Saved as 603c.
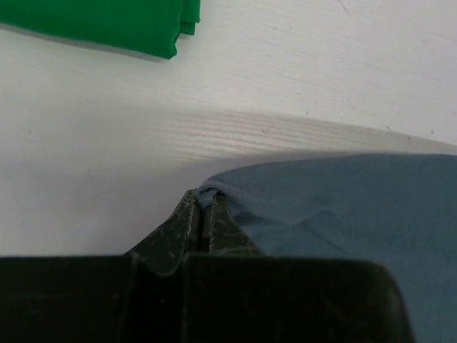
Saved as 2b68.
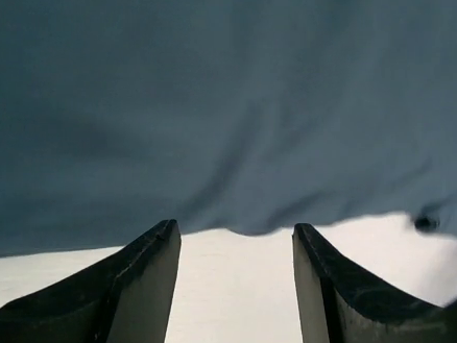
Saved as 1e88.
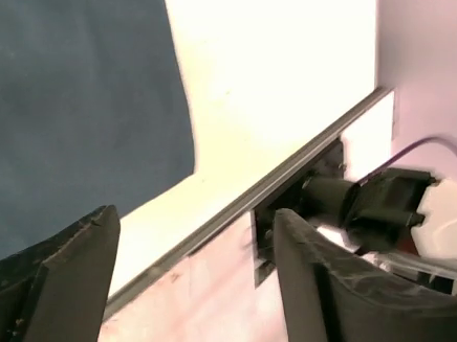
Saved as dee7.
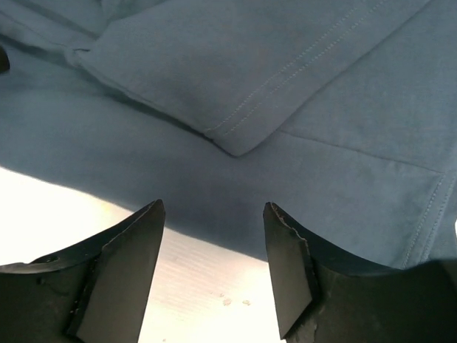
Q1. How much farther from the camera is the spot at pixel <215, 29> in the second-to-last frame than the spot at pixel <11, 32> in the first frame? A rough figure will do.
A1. 6 in

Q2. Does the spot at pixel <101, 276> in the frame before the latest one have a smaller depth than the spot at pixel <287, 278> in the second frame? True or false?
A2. True

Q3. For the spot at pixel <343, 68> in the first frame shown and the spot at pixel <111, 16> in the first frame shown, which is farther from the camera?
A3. The spot at pixel <343, 68> in the first frame shown

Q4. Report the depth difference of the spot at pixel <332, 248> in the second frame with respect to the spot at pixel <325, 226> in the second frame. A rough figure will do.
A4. -7 in

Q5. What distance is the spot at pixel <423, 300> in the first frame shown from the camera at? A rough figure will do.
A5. 10 in

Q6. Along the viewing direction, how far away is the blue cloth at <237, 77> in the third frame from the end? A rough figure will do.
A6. 8 in

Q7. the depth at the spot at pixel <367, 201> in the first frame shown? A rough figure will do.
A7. 9 in

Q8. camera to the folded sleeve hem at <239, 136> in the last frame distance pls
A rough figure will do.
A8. 7 in

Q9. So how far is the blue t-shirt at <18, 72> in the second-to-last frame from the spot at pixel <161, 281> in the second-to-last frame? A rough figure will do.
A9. 8 in

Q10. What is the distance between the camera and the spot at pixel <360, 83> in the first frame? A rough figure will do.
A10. 9 in

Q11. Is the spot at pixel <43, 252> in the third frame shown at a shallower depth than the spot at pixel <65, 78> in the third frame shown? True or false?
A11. True

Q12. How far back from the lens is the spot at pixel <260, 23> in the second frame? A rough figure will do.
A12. 7 in

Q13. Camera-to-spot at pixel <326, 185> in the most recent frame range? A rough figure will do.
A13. 7 in

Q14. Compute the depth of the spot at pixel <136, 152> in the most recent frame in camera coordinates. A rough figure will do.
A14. 7 in

